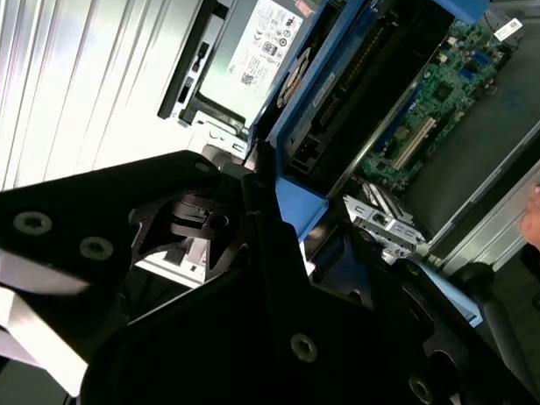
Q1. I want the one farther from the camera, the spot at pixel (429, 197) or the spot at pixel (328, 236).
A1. the spot at pixel (429, 197)

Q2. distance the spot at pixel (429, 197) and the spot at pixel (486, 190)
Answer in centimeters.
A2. approximately 9.6 cm

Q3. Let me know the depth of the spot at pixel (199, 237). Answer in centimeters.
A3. approximately 10.8 cm

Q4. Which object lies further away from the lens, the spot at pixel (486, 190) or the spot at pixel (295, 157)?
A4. the spot at pixel (486, 190)

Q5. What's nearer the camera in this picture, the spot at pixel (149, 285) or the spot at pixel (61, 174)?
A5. the spot at pixel (61, 174)

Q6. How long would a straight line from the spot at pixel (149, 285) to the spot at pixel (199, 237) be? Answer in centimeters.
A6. approximately 153.0 cm

